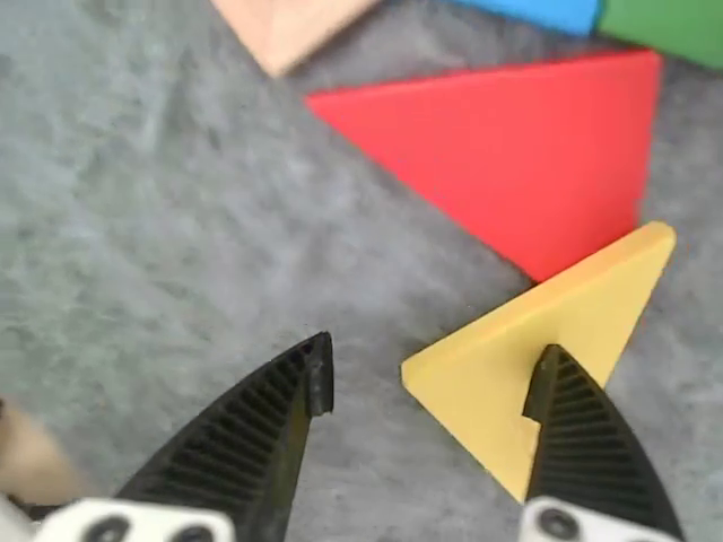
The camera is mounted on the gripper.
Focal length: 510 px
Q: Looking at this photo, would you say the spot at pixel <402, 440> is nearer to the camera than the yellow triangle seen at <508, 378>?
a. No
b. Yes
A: a.
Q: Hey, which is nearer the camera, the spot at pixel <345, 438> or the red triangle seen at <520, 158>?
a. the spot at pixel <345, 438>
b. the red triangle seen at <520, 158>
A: b.
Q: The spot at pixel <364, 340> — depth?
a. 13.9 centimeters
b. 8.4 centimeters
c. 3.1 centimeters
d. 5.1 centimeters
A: a.
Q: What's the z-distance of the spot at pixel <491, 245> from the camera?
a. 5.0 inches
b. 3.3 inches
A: a.
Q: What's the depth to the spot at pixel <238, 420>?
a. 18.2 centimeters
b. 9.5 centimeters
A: b.
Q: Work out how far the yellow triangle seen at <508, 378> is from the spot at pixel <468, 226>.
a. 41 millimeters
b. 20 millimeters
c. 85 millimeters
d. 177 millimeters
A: a.
